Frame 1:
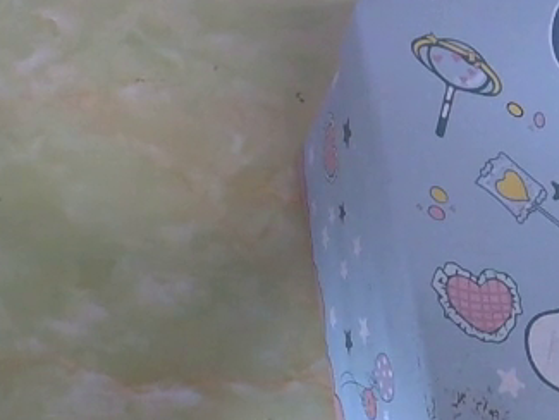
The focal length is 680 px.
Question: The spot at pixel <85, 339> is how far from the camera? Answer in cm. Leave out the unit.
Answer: 18.9

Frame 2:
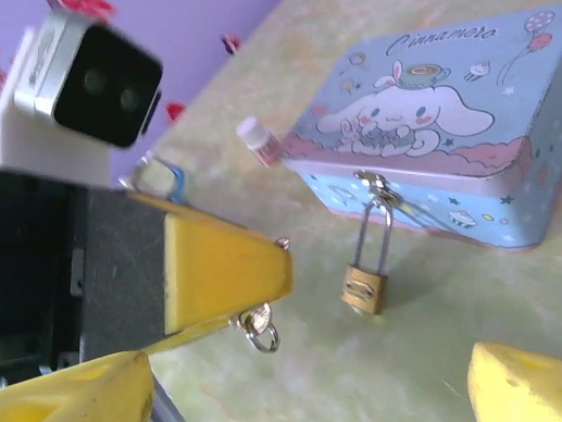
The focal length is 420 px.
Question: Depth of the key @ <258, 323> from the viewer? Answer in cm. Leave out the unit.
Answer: 14.6

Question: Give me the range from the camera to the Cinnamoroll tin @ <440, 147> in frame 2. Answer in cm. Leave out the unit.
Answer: 22.6

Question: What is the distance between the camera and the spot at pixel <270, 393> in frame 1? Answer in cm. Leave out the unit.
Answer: 19.2

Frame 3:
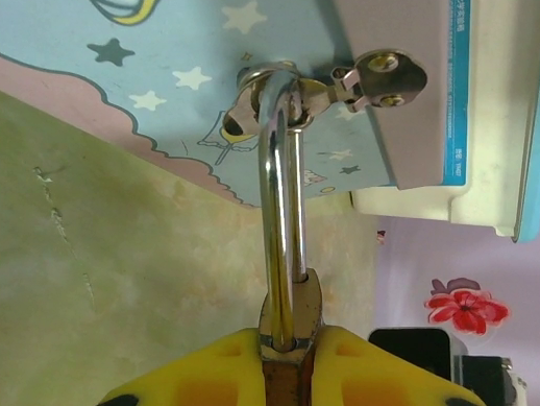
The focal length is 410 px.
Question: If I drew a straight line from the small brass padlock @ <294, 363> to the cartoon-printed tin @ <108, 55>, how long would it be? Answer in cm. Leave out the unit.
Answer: 6.4

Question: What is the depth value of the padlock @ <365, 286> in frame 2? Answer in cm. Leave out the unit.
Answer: 27.0

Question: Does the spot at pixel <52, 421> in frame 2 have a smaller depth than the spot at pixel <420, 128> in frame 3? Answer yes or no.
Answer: Yes

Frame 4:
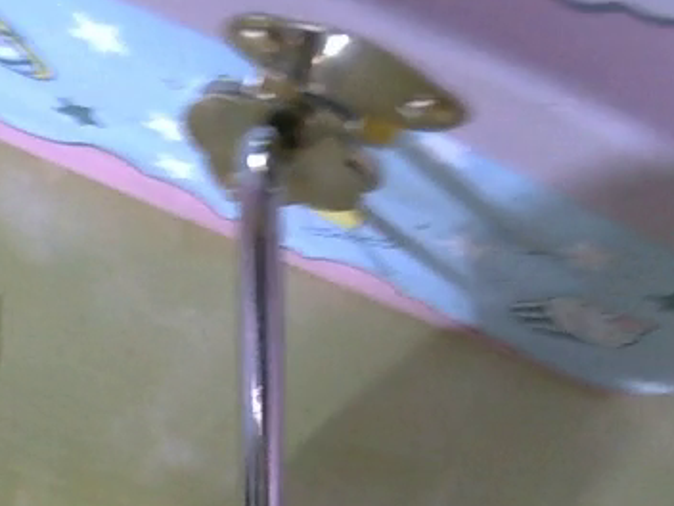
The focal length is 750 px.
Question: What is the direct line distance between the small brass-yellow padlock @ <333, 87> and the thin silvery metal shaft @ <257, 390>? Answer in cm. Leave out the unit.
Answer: 3.4

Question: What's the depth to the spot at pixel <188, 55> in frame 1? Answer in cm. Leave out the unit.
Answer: 23.0

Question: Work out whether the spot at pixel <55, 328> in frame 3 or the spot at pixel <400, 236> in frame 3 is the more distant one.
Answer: spot at pixel <400, 236> in frame 3

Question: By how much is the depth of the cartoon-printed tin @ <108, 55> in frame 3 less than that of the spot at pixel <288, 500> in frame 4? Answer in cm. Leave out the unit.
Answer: 4.9

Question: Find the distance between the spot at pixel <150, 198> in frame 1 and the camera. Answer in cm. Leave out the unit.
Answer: 20.8

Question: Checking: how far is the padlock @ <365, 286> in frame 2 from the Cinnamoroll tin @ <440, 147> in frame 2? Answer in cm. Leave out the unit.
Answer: 10.0

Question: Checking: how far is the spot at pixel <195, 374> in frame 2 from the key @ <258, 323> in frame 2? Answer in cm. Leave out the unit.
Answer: 22.4

